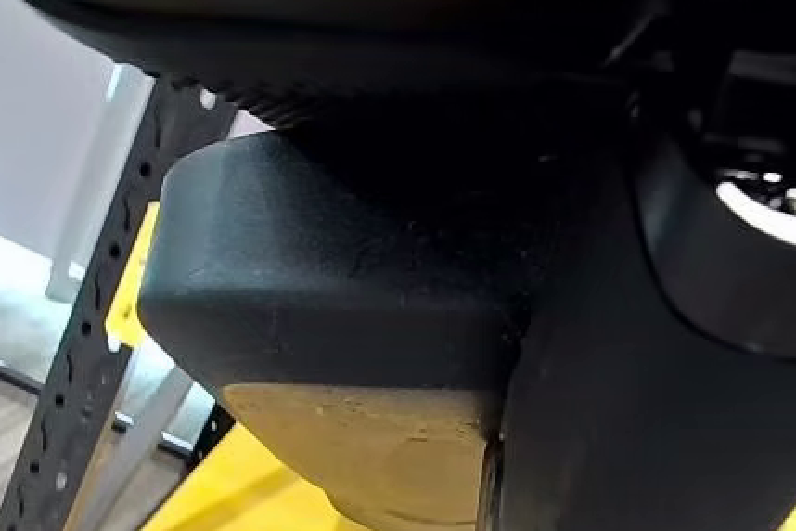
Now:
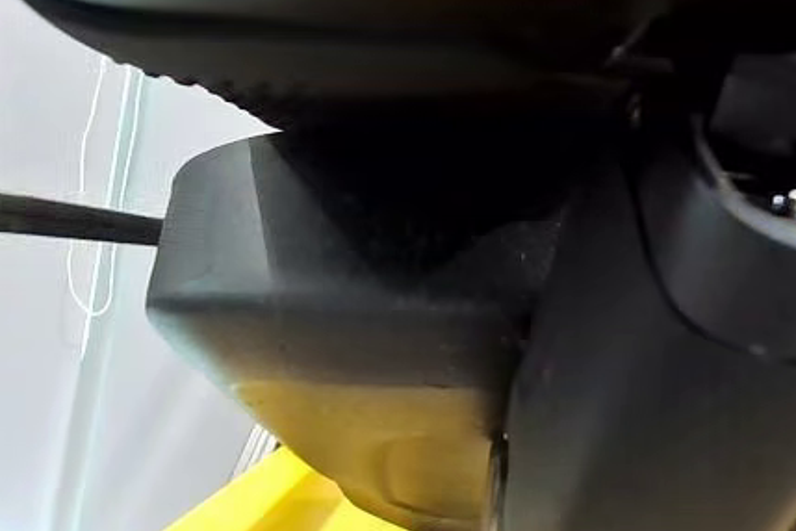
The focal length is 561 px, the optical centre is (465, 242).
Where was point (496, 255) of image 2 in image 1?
moved
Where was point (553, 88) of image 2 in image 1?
on the gripper
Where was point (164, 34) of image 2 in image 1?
on the gripper
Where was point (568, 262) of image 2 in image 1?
on the gripper
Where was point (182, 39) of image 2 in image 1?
on the gripper
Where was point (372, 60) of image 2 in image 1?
on the gripper
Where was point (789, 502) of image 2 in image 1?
on the gripper
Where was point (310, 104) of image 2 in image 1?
on the gripper
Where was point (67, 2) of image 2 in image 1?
on the gripper
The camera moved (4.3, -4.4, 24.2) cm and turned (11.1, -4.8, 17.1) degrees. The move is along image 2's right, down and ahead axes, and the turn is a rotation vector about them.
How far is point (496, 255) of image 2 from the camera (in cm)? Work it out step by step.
In image 1: it moved, so can't triangulate
Depth by eye ~ 7.8 cm
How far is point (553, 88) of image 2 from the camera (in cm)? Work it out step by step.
In image 1: it moves with the camera, so can't triangulate
Depth by eye ~ 6.1 cm
